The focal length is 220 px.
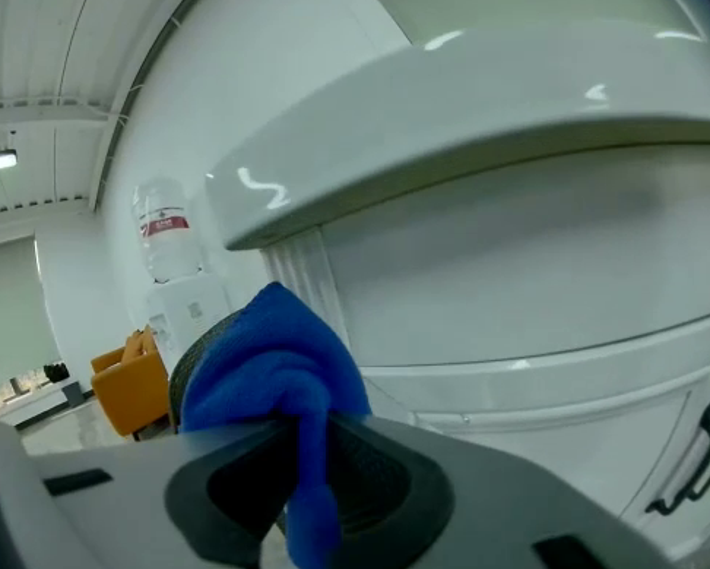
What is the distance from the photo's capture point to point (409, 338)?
11.8 cm

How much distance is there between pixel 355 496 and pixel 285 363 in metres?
0.068

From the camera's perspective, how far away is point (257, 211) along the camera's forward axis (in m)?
0.095

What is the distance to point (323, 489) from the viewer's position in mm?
85

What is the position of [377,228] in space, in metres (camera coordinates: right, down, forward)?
(0.012, -0.028, 0.112)

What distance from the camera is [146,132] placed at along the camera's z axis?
109.4cm

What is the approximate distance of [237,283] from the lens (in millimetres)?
866

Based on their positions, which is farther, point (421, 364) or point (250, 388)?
point (421, 364)

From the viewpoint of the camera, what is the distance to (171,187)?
77.8 cm

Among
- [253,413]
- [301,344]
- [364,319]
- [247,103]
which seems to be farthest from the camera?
[247,103]

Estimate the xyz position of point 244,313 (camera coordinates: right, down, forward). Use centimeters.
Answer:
(-5.3, 1.4, 9.7)

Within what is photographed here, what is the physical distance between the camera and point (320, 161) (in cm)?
8.0

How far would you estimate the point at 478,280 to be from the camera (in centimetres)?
10.0

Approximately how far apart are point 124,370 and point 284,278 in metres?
1.488

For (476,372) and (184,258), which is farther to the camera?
(184,258)

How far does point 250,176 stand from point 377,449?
0.126 metres

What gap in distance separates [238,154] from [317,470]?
0.163 metres
